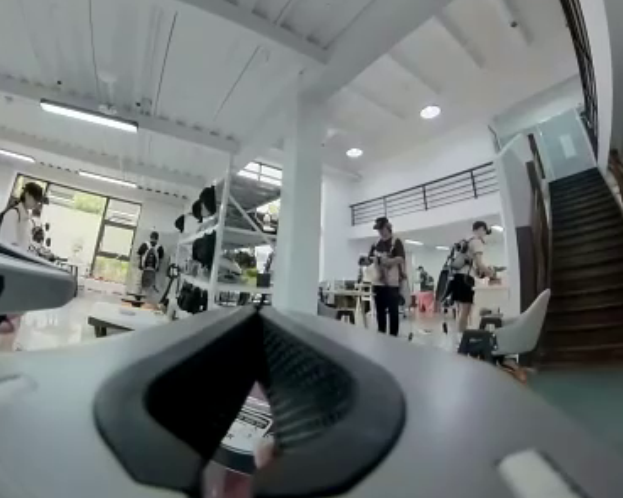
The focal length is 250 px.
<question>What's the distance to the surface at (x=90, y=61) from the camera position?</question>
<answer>It's about 138.1 centimeters away.</answer>
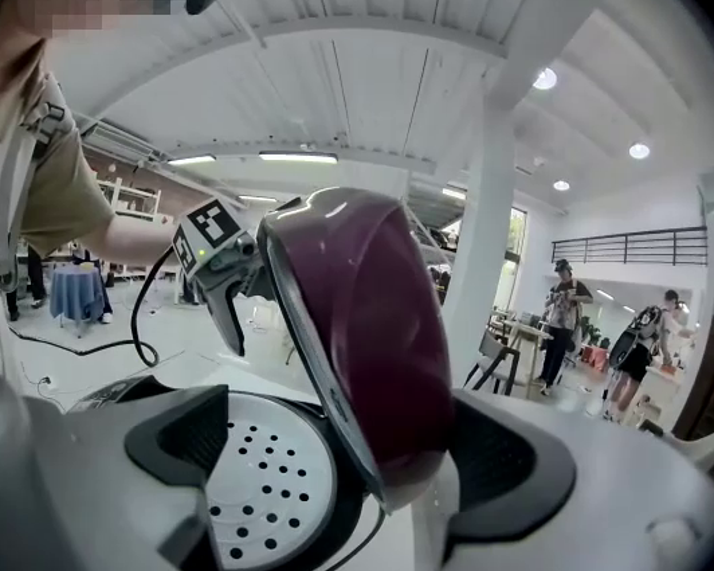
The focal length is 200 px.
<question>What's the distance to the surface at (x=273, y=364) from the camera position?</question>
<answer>It's about 193.7 centimeters away.</answer>
